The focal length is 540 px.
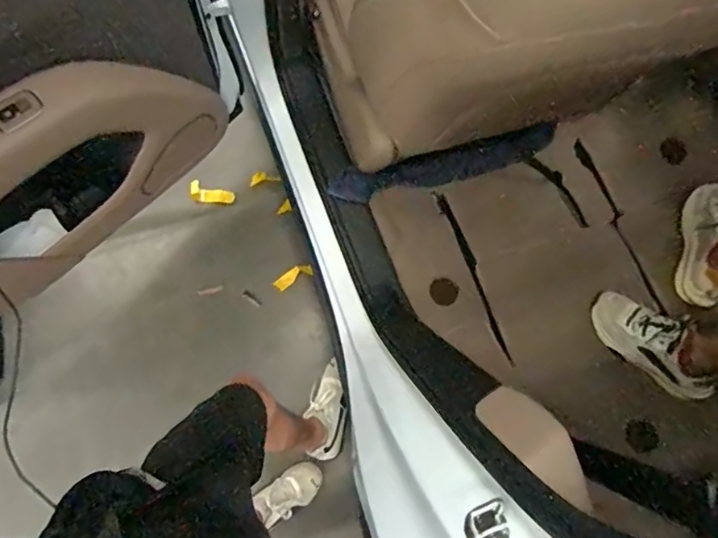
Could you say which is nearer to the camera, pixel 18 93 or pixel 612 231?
pixel 18 93

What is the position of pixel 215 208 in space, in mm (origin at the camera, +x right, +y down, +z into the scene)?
(-411, -173, 1522)

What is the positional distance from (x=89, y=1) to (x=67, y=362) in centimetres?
102.1

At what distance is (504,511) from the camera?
2.055 feet

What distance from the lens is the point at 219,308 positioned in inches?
58.86

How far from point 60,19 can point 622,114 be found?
1.068 meters

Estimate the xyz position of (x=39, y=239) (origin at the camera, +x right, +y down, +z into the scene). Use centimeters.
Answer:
(-61.3, -5.6, 100.6)

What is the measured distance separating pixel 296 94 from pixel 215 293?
0.628m

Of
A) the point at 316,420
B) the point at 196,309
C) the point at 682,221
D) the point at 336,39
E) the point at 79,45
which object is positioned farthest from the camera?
the point at 196,309

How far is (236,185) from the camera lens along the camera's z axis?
1534 mm

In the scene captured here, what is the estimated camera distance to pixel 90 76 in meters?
0.735

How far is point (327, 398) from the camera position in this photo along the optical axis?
1341mm

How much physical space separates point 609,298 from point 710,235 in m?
0.238

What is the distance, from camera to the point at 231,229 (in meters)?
1.513

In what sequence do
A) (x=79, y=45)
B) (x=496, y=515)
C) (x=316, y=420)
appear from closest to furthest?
(x=496, y=515) → (x=79, y=45) → (x=316, y=420)

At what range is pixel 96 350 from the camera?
1.412 metres

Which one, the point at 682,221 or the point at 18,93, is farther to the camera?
the point at 682,221

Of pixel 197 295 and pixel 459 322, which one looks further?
pixel 197 295

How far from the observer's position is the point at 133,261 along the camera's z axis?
1.452 meters

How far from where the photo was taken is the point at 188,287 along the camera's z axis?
1.481m

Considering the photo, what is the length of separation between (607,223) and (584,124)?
0.220m

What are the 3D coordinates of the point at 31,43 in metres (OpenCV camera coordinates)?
(-0.407, -0.280, 0.653)

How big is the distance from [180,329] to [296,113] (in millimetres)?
696
